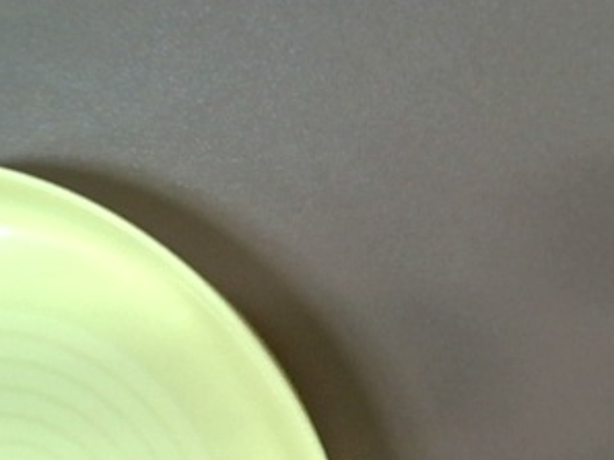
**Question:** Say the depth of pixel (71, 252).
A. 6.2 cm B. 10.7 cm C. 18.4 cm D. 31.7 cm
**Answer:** C

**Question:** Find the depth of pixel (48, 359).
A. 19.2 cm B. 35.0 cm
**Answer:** A

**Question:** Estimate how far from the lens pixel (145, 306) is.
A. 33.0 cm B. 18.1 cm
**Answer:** B

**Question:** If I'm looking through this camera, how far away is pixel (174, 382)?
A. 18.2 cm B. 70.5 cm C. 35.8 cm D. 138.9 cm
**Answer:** A

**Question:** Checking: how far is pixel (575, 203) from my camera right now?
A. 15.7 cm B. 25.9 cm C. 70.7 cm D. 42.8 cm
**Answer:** A

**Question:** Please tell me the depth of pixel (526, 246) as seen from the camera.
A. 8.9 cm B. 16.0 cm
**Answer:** B

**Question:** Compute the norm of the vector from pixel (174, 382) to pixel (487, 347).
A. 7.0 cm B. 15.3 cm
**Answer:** A

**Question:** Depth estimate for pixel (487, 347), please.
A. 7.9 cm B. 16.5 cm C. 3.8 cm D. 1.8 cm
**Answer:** B

